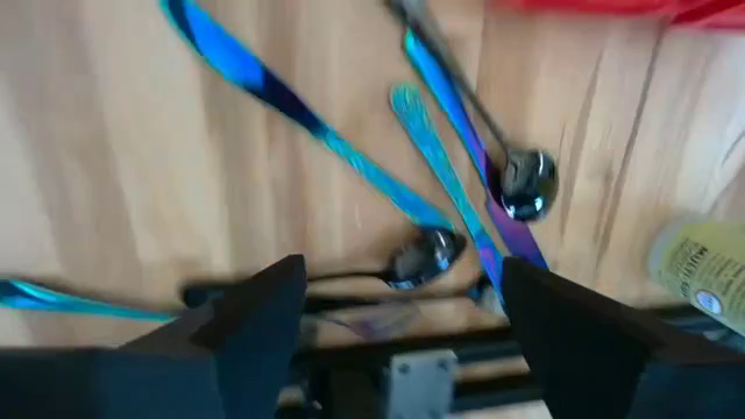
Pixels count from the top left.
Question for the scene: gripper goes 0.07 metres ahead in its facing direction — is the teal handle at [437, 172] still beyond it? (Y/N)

Y

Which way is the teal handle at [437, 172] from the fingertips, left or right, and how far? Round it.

Right 3 centimetres

